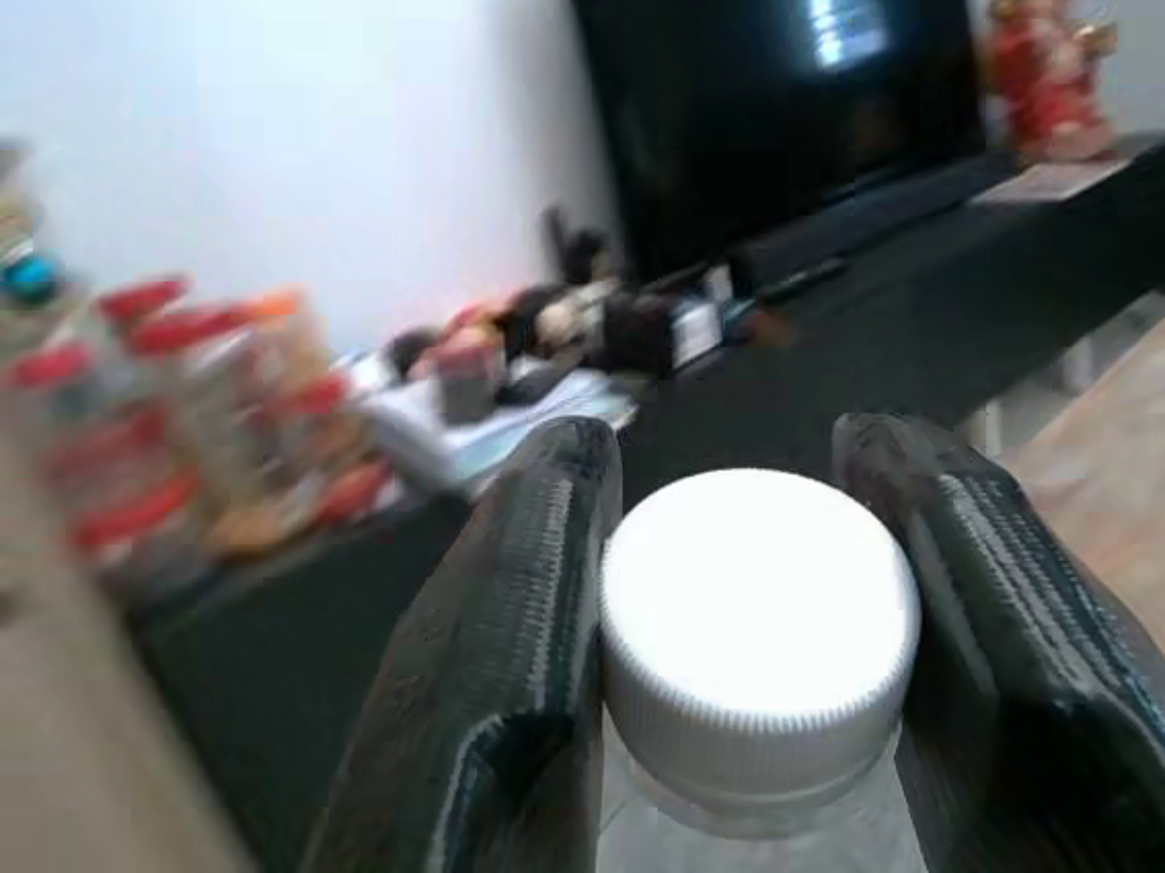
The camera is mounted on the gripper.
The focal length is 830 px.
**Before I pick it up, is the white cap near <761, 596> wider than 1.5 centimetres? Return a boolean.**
True

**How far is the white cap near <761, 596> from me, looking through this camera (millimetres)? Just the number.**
71

